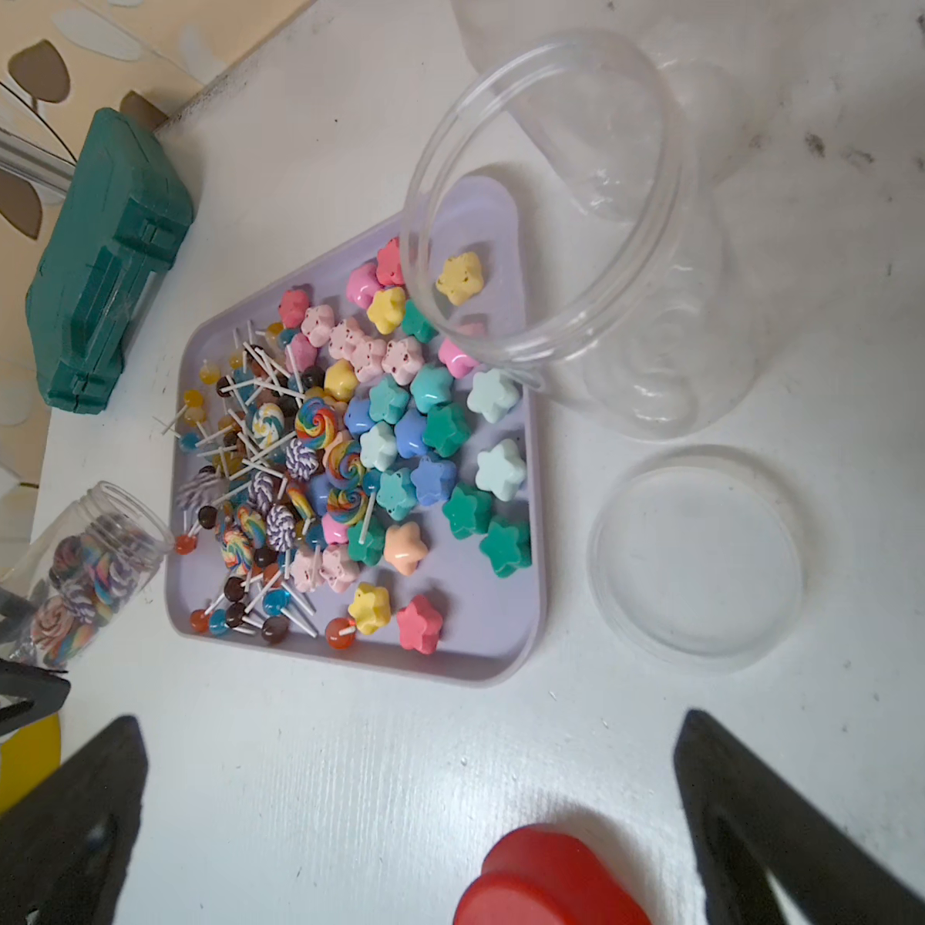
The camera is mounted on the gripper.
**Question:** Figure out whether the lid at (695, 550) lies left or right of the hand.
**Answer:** right

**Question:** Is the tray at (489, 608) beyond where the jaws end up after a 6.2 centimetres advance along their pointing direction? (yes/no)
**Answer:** yes

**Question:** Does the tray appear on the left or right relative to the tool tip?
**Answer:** right

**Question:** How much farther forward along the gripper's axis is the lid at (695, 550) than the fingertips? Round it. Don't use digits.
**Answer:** nine centimetres

